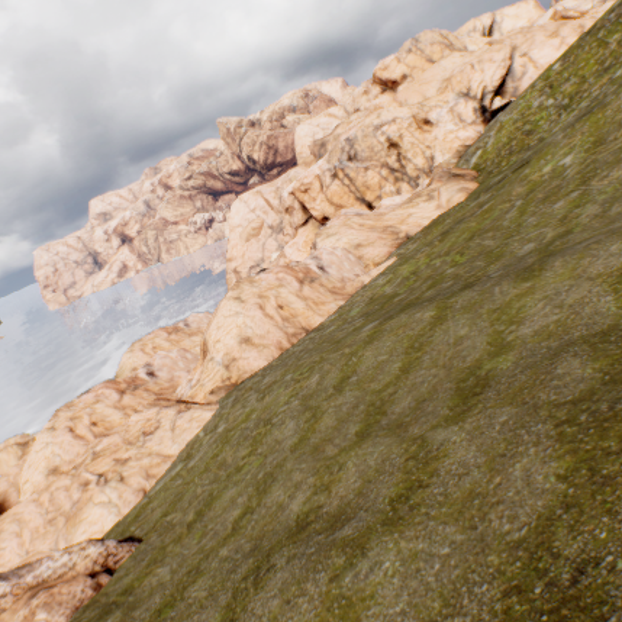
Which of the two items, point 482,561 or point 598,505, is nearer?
point 598,505

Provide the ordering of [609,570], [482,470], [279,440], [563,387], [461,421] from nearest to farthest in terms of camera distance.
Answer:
[609,570], [482,470], [563,387], [461,421], [279,440]

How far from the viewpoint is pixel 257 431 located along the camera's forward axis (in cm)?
1940

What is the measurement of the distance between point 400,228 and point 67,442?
115 ft

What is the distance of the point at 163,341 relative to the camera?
57486mm

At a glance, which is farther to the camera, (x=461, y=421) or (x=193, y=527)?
(x=193, y=527)

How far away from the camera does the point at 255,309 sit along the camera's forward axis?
33.4 meters

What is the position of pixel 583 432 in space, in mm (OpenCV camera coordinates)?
(3833, 1700, 7416)

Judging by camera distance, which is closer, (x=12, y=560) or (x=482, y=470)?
(x=482, y=470)

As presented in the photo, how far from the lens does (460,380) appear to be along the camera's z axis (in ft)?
40.9

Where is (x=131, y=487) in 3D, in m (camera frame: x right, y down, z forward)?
(-8.97, 8.62, 22.68)

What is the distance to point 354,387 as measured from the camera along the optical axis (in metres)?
16.7

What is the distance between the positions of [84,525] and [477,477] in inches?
803

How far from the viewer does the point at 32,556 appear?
21342mm

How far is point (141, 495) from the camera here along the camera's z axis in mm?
22387

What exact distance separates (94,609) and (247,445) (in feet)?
23.4

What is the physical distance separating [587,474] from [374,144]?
6678 cm

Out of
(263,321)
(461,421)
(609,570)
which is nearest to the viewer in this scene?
(609,570)

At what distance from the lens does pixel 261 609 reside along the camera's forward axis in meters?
8.85

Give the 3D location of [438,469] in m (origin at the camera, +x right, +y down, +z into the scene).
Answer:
(2.23, 2.83, 9.13)

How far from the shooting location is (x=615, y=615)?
467 centimetres

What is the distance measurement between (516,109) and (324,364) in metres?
49.3

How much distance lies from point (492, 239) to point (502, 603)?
22.1 m
